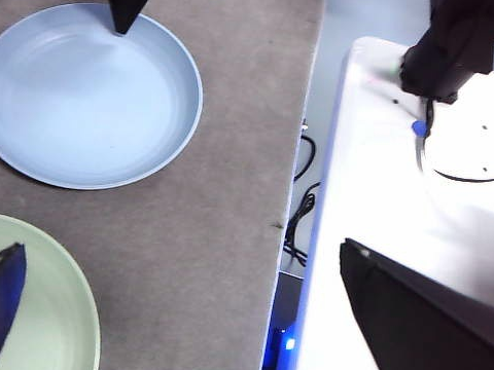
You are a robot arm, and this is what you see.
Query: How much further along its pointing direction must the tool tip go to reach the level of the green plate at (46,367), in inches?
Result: Roughly 5.7 in.
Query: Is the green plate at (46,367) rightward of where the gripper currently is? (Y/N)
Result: N.
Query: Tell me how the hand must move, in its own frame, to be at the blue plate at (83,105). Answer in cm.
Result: 9.3 cm to the left, 3.0 cm down, 30.9 cm forward.
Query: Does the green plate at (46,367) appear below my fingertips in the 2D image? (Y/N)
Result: Y.
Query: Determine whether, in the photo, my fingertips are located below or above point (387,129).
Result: Below.
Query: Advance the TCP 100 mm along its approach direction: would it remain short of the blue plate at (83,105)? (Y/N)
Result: Y.
